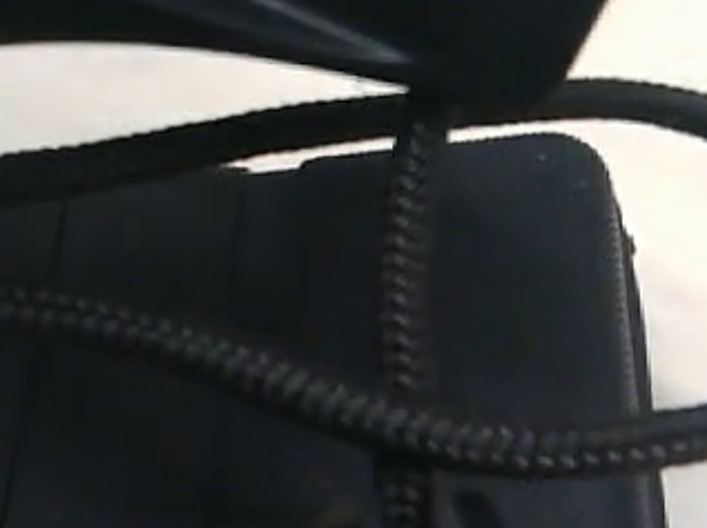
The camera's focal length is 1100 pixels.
> By how much does the camera's distance to point (630, 10) exceed its distance to point (440, 212) in centimeters?
10.9 cm.
> quick q: the case at (108, 493) under 10 cm from the cam? True or false?
False.
> how far away is point (166, 419) from the camera in this shot
[centimeters]
20.3 cm.
> What depth would a depth sensor at the camera report for point (65, 368) in centimeters?
21.4 cm.
> How far is the case at (108, 493) from point (630, 10) in centimeters?
21.1 cm.
> quick check: point (81, 399) or point (264, 7) closer to cam?
Point (264, 7).
> the depth at point (355, 364) in centimeters?
19.9 cm.
